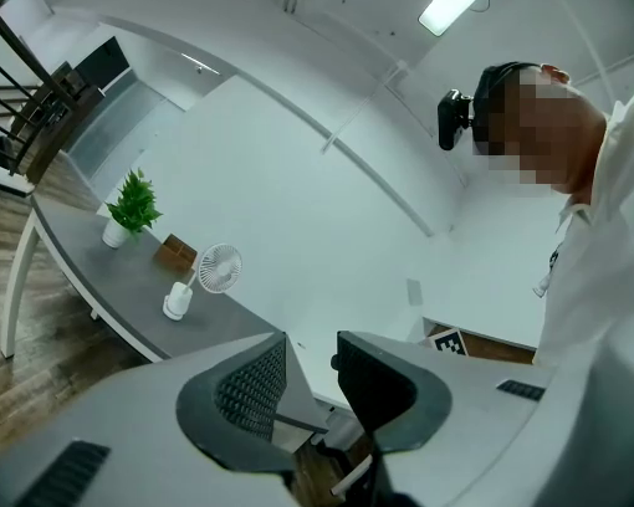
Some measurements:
Taking pixel (x=175, y=287) as the closer one, how much farther is pixel (x=294, y=244) in cm? Digits only.
Answer:
73
Give the 3D distance separating pixel (x=302, y=112) and pixel (x=383, y=101). (Unit: cm) Digits only.
Answer:
89
Of pixel (x=384, y=174) and pixel (x=302, y=112), which has the smaller depth?
Answer:
pixel (x=302, y=112)
quick q: pixel (x=383, y=101) farther from cam than pixel (x=270, y=121)? Answer yes or no.
Answer:
Yes.
Estimate depth: pixel (x=257, y=109). (Unit: cm) Digits only.
Answer:
119
